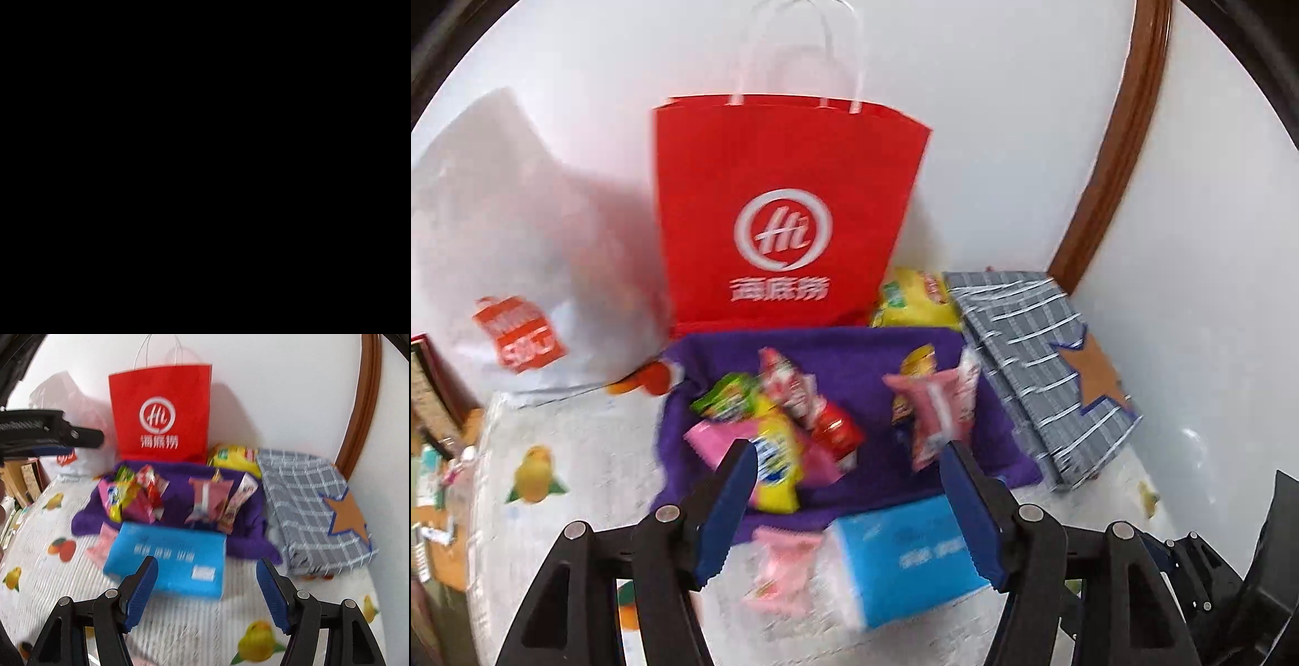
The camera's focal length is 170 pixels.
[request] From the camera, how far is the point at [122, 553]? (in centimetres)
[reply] 20.1
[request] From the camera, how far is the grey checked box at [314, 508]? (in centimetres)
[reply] 33.6
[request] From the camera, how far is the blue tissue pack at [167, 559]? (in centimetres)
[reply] 19.9
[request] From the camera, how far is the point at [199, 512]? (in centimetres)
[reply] 27.8
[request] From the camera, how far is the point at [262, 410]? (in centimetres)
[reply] 42.8
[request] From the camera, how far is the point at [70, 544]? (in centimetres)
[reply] 26.2
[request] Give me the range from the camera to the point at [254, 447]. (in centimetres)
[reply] 50.3
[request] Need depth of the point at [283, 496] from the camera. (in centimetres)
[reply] 31.3
